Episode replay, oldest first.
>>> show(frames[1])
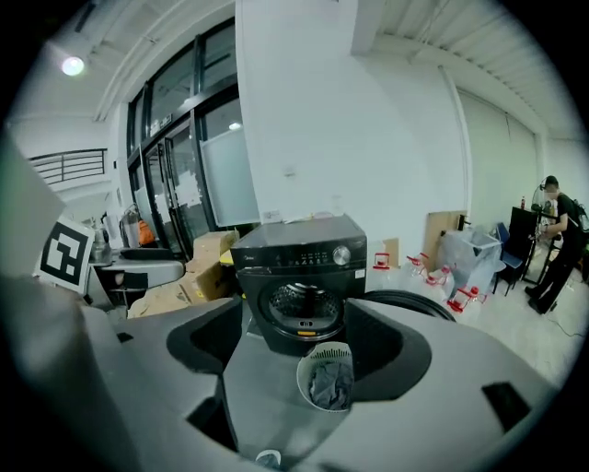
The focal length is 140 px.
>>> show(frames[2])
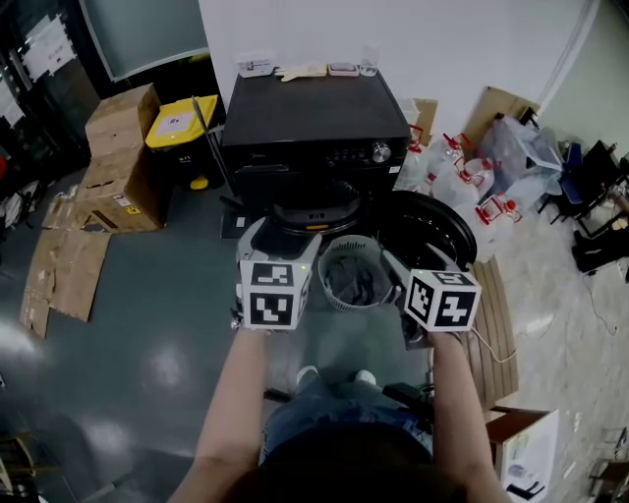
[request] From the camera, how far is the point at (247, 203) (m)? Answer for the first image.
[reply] roughly 1.717 metres
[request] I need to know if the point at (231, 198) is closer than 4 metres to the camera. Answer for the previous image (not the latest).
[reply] yes
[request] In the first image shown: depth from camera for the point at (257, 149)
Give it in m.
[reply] roughly 1.180 metres
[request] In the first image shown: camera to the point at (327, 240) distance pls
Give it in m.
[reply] roughly 0.501 metres
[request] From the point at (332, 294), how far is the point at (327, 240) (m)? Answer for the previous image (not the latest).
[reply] roughly 0.260 metres
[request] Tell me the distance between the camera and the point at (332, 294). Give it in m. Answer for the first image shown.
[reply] roughly 0.573 metres
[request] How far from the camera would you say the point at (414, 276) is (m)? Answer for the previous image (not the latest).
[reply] roughly 0.852 metres
